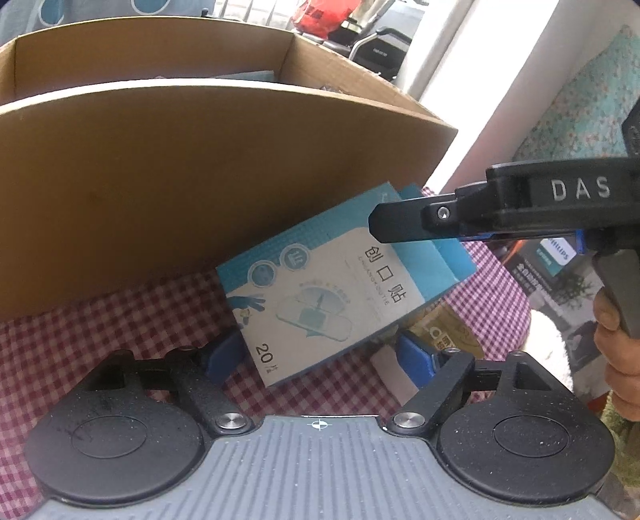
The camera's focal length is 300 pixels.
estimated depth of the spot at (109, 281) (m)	0.12
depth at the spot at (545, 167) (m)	0.06
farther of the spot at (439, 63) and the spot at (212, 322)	spot at (439, 63)
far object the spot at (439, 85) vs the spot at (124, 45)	spot at (439, 85)
